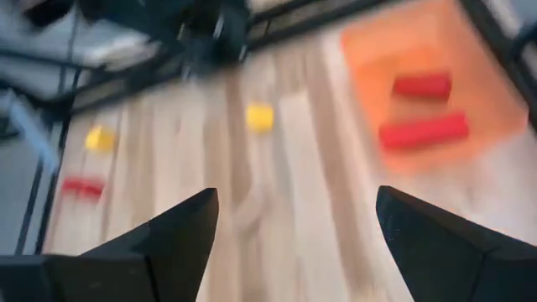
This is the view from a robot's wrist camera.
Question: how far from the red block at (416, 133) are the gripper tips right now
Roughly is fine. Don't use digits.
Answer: Two hundred sixty millimetres.

